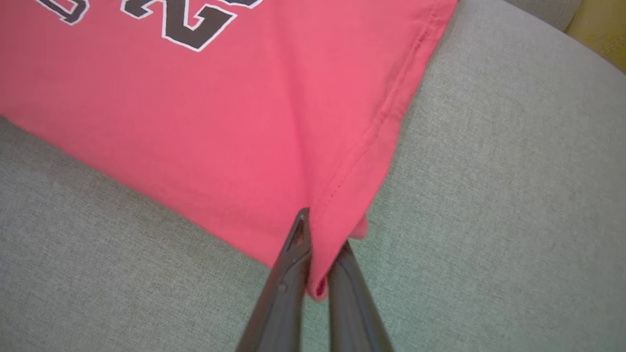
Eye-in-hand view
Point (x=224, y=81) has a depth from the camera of 6 inches.
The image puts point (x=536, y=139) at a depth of 7 inches.
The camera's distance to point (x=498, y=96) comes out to 8 inches.
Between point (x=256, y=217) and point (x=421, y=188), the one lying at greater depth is point (x=421, y=188).
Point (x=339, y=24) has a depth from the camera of 7 inches.
